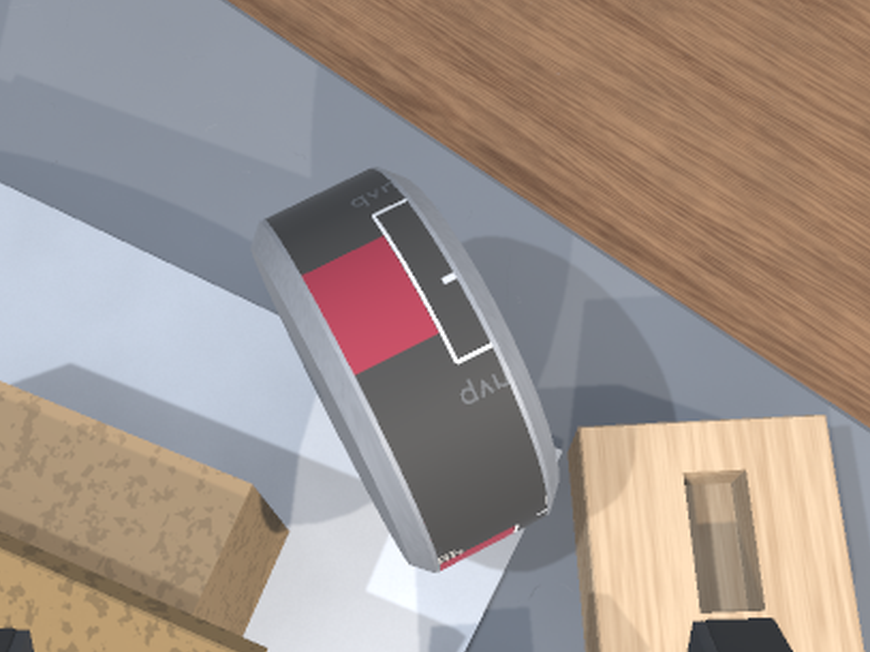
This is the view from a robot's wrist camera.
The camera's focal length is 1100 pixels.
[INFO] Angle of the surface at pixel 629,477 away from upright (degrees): 90°
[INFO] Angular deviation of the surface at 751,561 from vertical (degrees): 3°
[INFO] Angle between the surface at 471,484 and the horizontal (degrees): 54°
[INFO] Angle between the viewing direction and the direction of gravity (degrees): 21°
